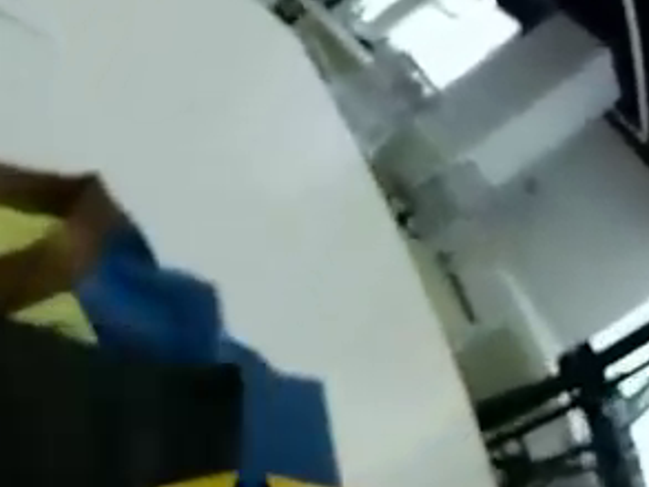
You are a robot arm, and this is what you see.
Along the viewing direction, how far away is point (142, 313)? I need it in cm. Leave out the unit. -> 15.4
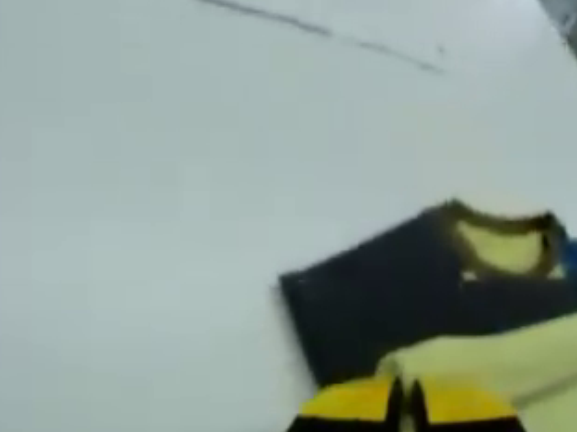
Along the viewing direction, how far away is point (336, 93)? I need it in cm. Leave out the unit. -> 29.0
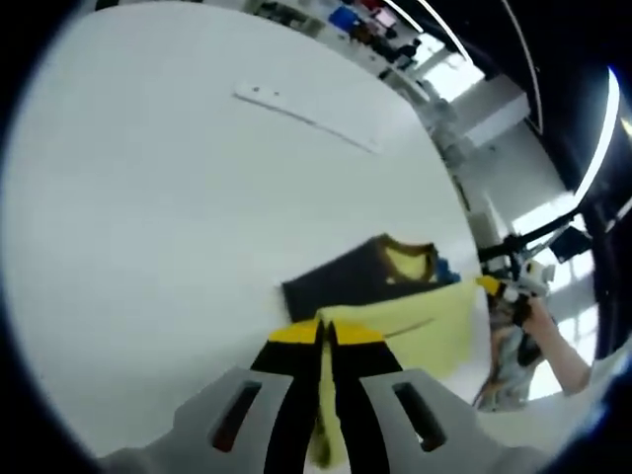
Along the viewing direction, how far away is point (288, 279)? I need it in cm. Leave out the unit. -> 16.5
